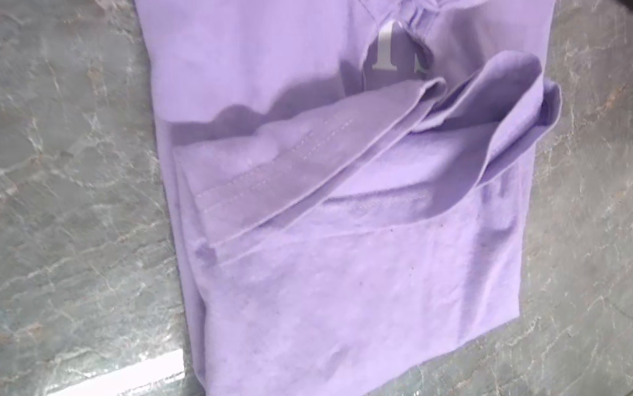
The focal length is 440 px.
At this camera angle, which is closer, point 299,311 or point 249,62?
point 249,62

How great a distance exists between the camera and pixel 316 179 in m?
0.22

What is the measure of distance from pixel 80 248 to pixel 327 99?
13.5 centimetres

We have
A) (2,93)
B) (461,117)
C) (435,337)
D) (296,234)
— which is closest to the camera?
(2,93)

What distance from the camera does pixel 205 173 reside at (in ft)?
0.66

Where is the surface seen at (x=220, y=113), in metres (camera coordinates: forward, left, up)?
(0.206, 0.044, 0.037)

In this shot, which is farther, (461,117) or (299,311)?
(461,117)

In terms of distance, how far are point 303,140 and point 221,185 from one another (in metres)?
0.05

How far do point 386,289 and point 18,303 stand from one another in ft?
0.61

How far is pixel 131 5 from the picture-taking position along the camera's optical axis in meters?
0.18

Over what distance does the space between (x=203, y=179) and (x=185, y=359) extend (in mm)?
93

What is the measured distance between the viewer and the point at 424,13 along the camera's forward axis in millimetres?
247

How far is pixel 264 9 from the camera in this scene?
7.98 inches

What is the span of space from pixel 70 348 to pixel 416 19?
0.770ft

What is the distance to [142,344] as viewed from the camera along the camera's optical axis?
218mm

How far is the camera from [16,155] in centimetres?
17.8

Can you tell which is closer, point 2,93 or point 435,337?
point 2,93

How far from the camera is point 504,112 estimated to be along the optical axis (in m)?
0.28

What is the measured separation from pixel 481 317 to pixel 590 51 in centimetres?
22.9

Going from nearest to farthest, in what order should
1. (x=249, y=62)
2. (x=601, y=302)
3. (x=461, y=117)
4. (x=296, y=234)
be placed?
(x=249, y=62)
(x=296, y=234)
(x=461, y=117)
(x=601, y=302)

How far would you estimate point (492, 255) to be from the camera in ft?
1.02

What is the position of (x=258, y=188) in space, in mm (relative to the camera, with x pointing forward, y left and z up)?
(211, 27, 4)

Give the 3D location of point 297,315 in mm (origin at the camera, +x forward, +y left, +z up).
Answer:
(239, 9, -60)
